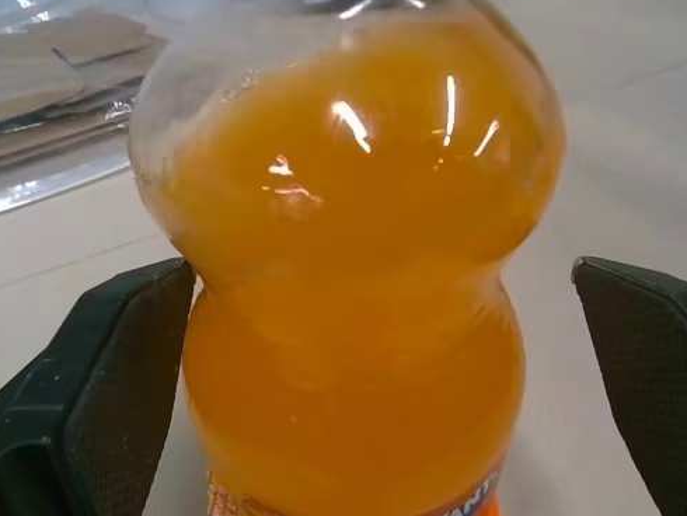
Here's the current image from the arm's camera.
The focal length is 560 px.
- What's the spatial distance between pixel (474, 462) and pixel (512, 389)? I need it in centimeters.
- Around 1.4 centimeters.
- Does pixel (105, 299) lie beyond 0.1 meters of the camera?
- No.
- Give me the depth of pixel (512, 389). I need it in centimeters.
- Around 9.7 centimeters.
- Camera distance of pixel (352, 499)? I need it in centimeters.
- Around 8.7 centimeters.
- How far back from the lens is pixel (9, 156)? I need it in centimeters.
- Around 26.4 centimeters.
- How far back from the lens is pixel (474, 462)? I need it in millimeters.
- Around 91 millimeters.
